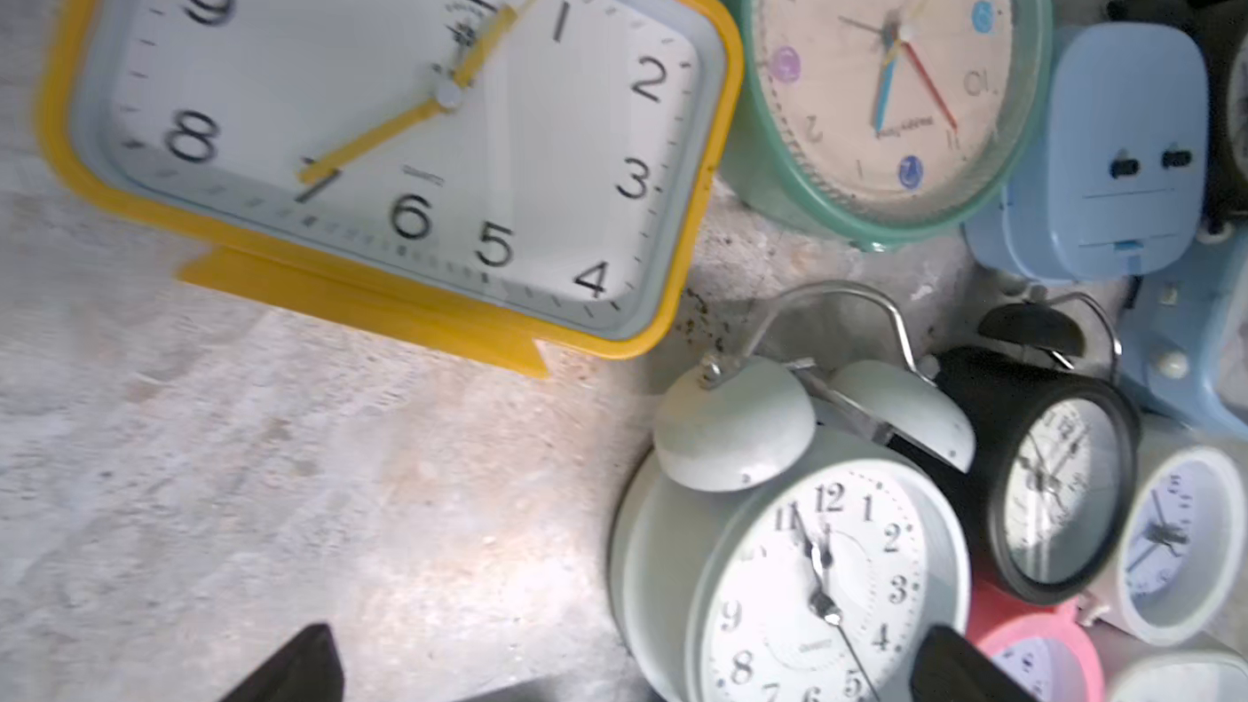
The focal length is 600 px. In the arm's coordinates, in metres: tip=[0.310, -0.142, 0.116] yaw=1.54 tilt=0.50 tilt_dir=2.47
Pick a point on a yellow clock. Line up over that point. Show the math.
Yellow clock: at (383, 74)
Where the gripper would land: (526, 442)
Error right in the picture: about -0.039 m
Error up in the picture: about 0.100 m
Picture right, in the arm's axes = (cos(yaw), sin(yaw)) = (cos(1.54), sin(1.54)) = (0.031, 1.000)
Picture up, in the arm's axes = (-sin(yaw), cos(yaw)) = (-1.000, 0.031)
Move = error right * picture right + error up * picture up = -0.039 * (0.031, 1.000) + 0.100 * (-1.000, 0.031) = (-0.101, -0.036) m
Target = tip + move = (0.310, -0.142) + (-0.101, -0.036) = (0.209, -0.178) m
Distance to move = sqrt((-0.101)^2 + (-0.036)^2) = 0.107 m
Lined up before the move (within 0.02 m)? 0.107 >= 0.02, so no
